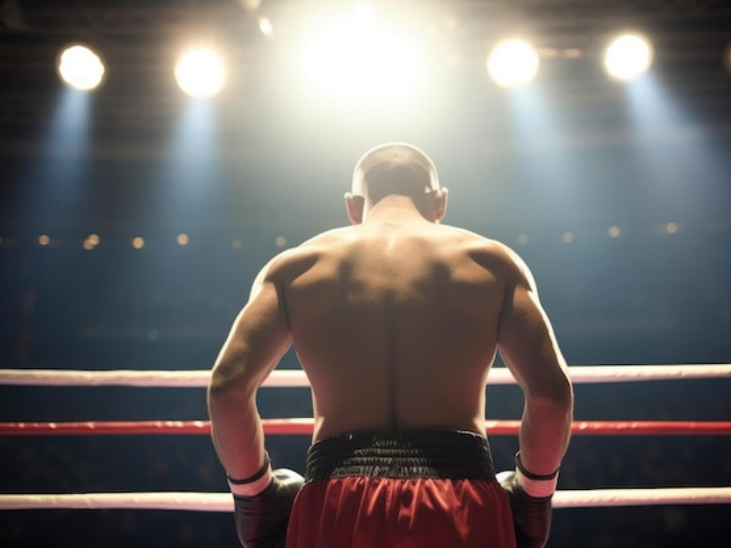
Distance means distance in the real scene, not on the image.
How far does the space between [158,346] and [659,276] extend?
194 inches

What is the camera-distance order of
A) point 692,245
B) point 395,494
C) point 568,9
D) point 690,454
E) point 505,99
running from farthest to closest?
point 692,245, point 690,454, point 505,99, point 568,9, point 395,494

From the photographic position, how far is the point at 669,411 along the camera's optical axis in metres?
5.63

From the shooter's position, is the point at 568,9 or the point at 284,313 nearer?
the point at 284,313

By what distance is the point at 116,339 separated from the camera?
20.8ft

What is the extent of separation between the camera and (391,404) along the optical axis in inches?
44.8

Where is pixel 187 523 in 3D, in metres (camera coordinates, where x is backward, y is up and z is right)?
(-5.03, -1.93, -1.38)

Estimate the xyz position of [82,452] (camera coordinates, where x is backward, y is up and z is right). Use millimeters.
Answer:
(-5383, -1474, -2334)

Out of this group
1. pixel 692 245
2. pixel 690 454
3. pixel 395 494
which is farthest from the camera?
pixel 692 245

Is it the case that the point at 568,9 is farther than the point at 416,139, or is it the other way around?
the point at 416,139

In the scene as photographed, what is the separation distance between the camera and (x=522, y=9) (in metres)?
3.31

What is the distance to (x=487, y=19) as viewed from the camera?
328cm

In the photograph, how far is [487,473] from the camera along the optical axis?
1.12 metres

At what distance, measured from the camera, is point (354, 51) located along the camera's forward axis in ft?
11.1

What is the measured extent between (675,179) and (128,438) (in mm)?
4979

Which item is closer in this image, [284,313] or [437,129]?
[284,313]

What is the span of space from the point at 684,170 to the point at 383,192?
4.17m

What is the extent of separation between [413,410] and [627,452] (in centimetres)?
483

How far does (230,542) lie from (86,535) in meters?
1.06

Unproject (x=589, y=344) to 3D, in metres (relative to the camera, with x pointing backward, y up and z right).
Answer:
(-6.29, -0.70, 2.20)

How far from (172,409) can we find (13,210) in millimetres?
2195

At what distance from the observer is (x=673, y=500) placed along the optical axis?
1.55 metres

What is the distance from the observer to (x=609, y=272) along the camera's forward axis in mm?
6298
